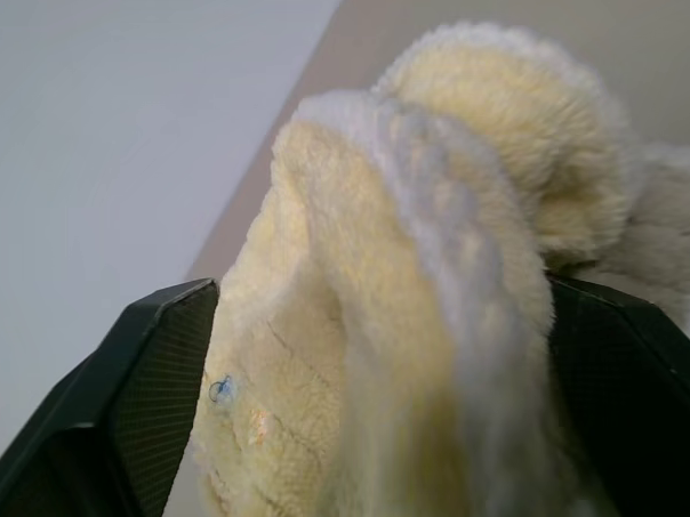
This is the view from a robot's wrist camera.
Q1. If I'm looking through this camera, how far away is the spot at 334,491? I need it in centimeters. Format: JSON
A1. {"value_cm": 8.1}

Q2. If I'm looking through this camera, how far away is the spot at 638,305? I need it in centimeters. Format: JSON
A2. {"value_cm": 7.3}

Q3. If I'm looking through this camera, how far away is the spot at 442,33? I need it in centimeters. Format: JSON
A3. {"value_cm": 9.3}

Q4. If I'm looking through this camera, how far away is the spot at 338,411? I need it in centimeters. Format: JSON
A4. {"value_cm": 9.1}

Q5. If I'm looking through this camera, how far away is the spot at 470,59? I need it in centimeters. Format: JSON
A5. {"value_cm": 8.6}

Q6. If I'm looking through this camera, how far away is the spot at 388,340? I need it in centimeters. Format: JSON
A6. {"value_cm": 6.7}

